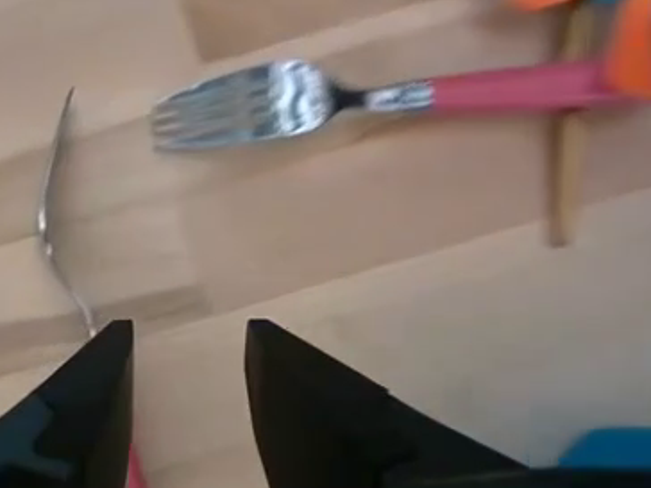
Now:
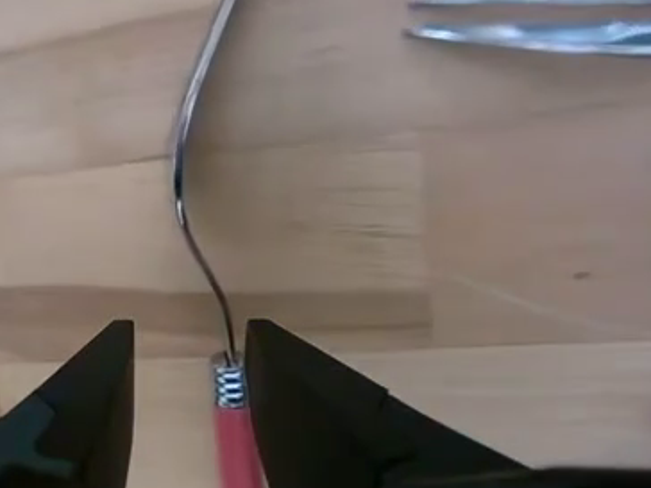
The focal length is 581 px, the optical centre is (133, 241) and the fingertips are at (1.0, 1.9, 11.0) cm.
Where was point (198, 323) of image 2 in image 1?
[72, 333]
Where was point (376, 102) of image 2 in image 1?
[147, 185]
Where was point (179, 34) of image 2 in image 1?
[32, 163]
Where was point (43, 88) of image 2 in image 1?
out of view
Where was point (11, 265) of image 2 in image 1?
out of view
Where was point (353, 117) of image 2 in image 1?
[136, 195]
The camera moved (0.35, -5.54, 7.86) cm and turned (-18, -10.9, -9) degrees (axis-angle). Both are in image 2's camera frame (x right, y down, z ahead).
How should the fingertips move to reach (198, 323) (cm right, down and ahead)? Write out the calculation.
Match in image 1: (72, 333)
Lens distortion: small
Corrected for the turn = (72, 333) rotated by (18, 10.9, 9) degrees = (184, 147)
Disparity in y = 147 - 323 = -176 px
Pixels from centre = 147 - 241 = -94 px
Depth = (focal length * move down - pixels from centre * move ahead) / disparity = (581 * (-5.54) - (-94) * 7.86) / (-176) = (-3218.74 - (-738.84)) / (-176) = -2479.9 / (-176) = 14.1 cm
Right of the camera = (x - centre x) * depth / focal length = (198 - 133) * 14.1 / 581 = 1.6 cm
Down from the camera = (y - centre y) * depth / focal length = (323 - 241) * 14.1 / 581 = 2.0 cm
From the fingertips = (right, down, depth) - fingertips = (1.6, 2.0, 14.1) - (1.0, 1.9, 11.0) = (0.6, 0.1, 3.1) cm
Between the fingers? no
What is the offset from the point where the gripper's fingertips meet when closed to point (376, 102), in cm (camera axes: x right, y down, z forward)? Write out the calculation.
Match in image 1: (147, 185)
Lens distortion: small
Corrected for the turn = (147, 185) rotated by (18, 10.9, 9) degrees = (291, -3)
Disparity in y = -3 - 102 = -105 px
Pixels from centre = -3 - 241 = -244 px
Depth = (focal length * move down - pixels from centre * move ahead) / disparity = (581 * (-5.54) - (-244) * 7.86) / (-105) = (-3218.74 - (-1917.84)) / (-105) = -1300.9 / (-105) = 12.4 cm
Right of the camera = (x - centre x) * depth / focal length = (376 - 133) * 12.4 / 581 = 5.2 cm
Down from the camera = (y - centre y) * depth / focal length = (102 - 241) * 12.4 / 581 = -3.0 cm
From the fingertips = (right, down, depth) - fingertips = (5.2, -3.0, 12.4) - (1.0, 1.9, 11.0) = (4.2, -4.9, 1.4) cm
Between the fingers? no
